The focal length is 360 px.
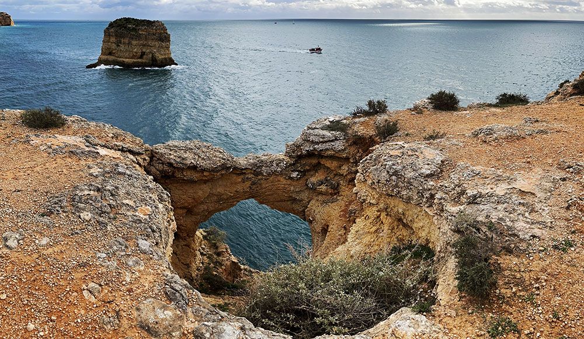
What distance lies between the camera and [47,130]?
1627cm

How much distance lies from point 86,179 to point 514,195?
1409 cm

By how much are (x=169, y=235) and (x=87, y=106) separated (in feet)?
149

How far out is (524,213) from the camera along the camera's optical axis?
10.6m

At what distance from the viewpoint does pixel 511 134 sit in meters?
16.0

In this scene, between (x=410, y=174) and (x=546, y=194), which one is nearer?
(x=546, y=194)

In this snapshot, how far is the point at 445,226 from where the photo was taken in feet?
39.0

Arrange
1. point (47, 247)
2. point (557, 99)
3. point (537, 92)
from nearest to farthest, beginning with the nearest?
1. point (47, 247)
2. point (557, 99)
3. point (537, 92)

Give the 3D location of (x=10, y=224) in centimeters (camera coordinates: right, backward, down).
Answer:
(-754, -970, 146)

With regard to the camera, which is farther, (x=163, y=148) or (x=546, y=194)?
(x=163, y=148)

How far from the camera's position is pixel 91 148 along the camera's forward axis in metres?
14.9

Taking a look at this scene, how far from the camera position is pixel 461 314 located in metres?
8.84

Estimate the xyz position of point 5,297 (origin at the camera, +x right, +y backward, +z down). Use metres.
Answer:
(-6.31, -7.97, 2.82)

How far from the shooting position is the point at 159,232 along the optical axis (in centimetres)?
1145

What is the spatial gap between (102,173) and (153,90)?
50998 mm

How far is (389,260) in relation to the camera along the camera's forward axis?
12.9 metres

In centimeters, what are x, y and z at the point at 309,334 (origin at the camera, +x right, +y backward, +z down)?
(47, -993, 451)

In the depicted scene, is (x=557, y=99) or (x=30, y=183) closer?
(x=30, y=183)

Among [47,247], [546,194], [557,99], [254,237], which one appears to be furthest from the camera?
[254,237]

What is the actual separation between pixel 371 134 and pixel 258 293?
12066 mm

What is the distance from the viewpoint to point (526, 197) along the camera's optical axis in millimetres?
11258

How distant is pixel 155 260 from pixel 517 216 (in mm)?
10376

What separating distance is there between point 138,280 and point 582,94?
26218 millimetres
